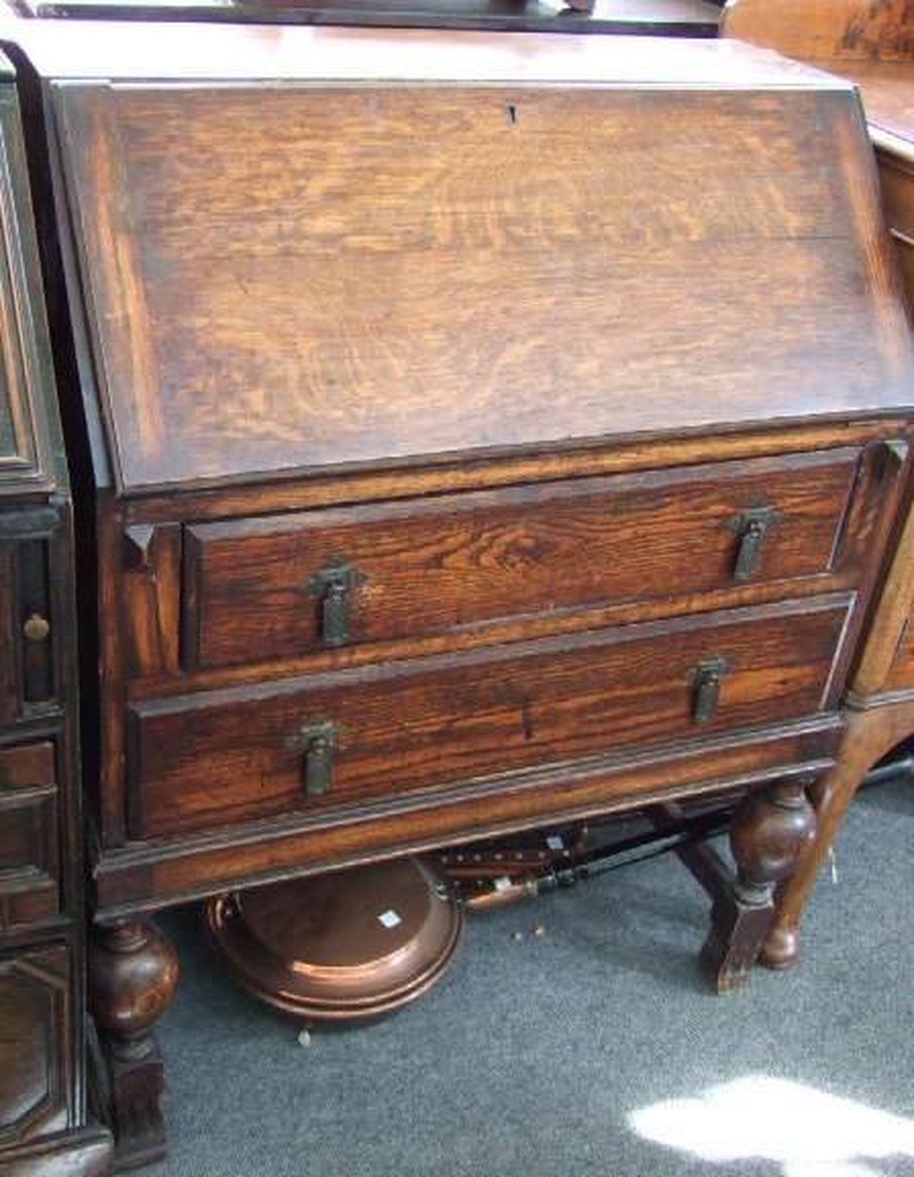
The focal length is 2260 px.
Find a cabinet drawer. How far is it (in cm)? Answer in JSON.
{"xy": [470, 712], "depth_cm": 218.2}
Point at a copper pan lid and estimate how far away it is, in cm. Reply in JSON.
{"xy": [339, 939], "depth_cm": 255.2}
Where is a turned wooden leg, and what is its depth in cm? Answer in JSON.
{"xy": [131, 1031], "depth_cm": 226.2}
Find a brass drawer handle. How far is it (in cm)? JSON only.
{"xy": [335, 596], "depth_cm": 202.1}
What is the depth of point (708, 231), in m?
2.148
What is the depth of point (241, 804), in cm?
211.9
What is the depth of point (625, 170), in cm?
212.8
